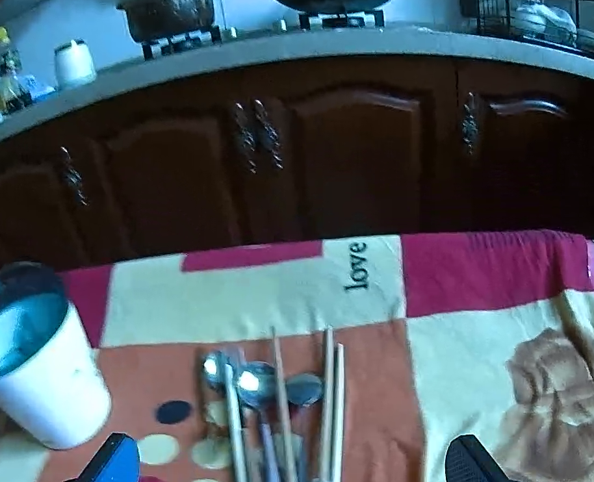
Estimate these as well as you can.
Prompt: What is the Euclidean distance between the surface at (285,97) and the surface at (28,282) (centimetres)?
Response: 56.9 centimetres

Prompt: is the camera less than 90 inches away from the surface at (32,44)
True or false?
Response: true

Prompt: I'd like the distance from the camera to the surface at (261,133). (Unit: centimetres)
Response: 77.3 centimetres

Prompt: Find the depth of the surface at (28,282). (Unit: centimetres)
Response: 31.7 centimetres

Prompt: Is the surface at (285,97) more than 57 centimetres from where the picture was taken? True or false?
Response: true

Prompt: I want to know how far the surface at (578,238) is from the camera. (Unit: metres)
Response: 0.411 metres

